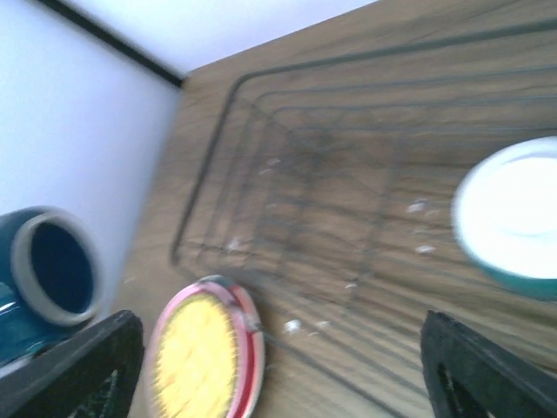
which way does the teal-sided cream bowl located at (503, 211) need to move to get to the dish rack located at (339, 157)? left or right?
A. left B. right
A
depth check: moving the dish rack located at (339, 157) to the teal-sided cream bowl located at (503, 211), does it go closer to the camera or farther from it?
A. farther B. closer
B
